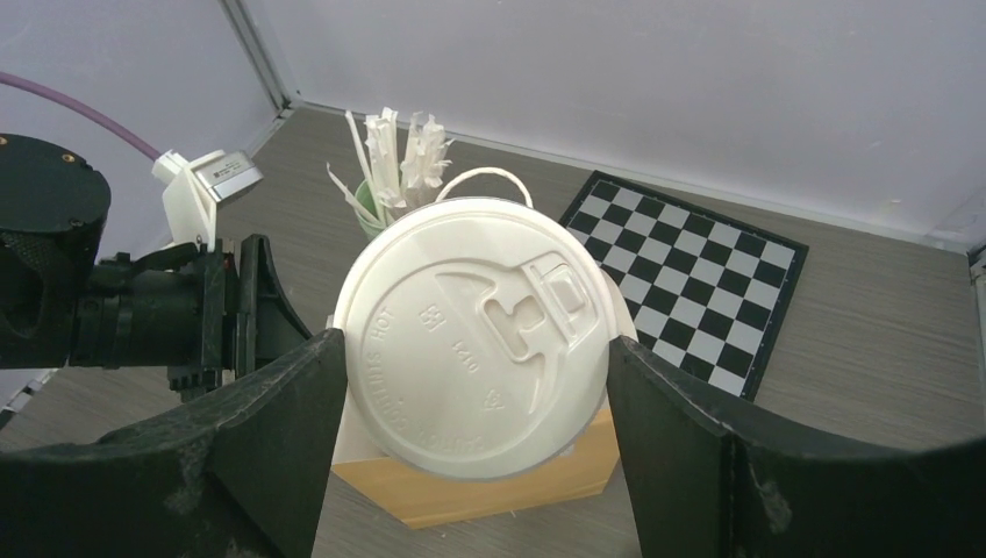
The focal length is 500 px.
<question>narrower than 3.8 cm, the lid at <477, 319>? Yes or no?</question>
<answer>no</answer>
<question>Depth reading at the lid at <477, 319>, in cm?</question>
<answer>14.5</answer>
